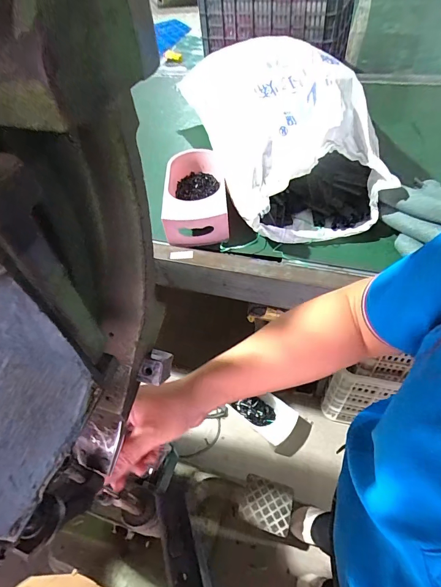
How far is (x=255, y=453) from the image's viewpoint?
49.84 inches

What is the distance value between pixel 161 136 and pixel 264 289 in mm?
846

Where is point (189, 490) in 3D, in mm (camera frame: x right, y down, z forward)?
(-95, 604, 1061)

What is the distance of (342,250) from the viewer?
77.7 centimetres

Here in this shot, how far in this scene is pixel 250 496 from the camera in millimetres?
1081

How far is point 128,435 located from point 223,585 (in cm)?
102.9

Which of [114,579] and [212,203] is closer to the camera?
[212,203]

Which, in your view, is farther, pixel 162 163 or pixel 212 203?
pixel 162 163

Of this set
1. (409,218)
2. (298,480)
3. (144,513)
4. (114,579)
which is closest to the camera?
(144,513)

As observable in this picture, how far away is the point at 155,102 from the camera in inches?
49.44

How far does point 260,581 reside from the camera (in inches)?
41.37

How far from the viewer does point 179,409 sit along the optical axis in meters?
0.341

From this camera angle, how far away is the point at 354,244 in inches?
31.23

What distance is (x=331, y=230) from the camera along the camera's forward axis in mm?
805

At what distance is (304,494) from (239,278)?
2.885 feet

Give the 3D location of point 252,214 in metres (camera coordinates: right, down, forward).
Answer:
(0.075, -0.188, 0.819)

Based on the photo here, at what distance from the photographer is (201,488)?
107.1 centimetres

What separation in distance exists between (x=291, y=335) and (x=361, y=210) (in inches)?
21.77

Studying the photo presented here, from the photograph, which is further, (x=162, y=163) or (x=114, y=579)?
(x=162, y=163)

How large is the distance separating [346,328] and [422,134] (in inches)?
46.77

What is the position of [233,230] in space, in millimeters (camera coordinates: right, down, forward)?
(29, -144, 795)

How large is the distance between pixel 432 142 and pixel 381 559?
134.5cm

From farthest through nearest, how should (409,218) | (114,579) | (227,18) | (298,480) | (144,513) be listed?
(227,18) > (298,480) > (114,579) > (409,218) > (144,513)
